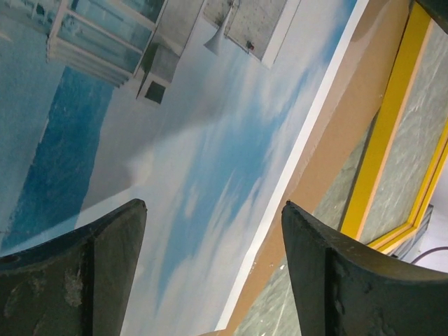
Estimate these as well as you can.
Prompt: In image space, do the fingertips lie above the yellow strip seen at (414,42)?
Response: no

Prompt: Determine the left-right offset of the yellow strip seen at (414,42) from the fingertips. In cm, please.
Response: 19.8 cm to the right

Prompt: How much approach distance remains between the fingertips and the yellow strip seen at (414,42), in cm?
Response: 21.6 cm

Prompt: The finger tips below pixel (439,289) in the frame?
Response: no

